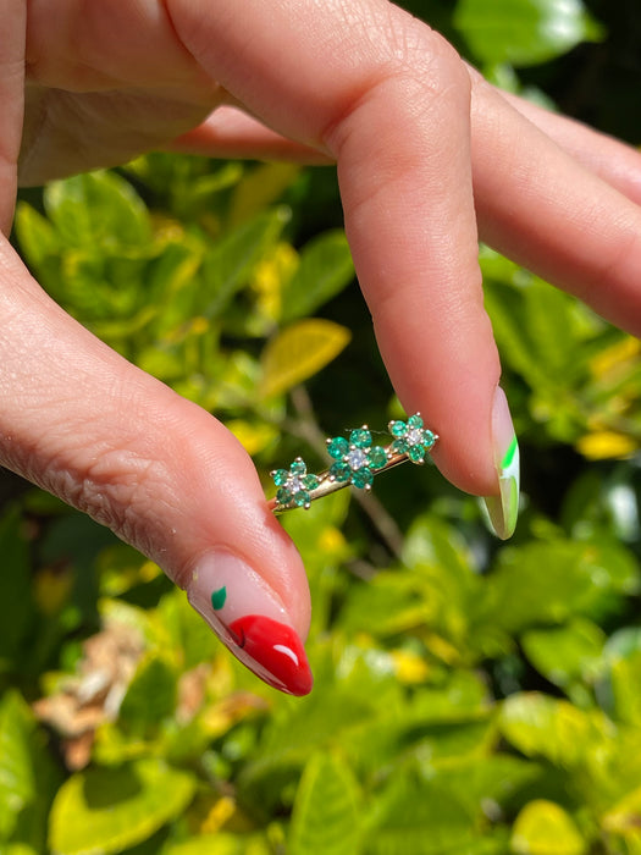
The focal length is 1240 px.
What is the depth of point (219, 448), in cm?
29.2
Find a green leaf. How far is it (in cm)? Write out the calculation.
Pixel: (559, 583)
Edges: (487, 595), (637, 568)
Size in pixels = √((637 - 487)² + (595 - 568)²) = 152 px
Actual size ≈ 5.3 cm
Distance from the camera = focal length × actual size / size in pixels = 1240 × 5.3 / 152 = 43.2 cm
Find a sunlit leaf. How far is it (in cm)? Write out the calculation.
Pixel: (550, 728)
Edges: (499, 715), (601, 740)
Size in pixels = √((601 - 499)² + (740 - 715)²) = 105 px
Actual size ≈ 3.5 cm
Distance from the camera = focal length × actual size / size in pixels = 1240 × 3.5 / 105 = 41.3 cm
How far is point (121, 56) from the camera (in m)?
0.355
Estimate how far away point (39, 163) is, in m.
0.404
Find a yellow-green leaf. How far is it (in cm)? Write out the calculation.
Pixel: (116, 806)
Edges: (49, 832), (194, 778)
Size in pixels = √((194 - 49)² + (832 - 778)²) = 155 px
Actual size ≈ 4.7 cm
Distance from the camera = focal length × actual size / size in pixels = 1240 × 4.7 / 155 = 37.6 cm
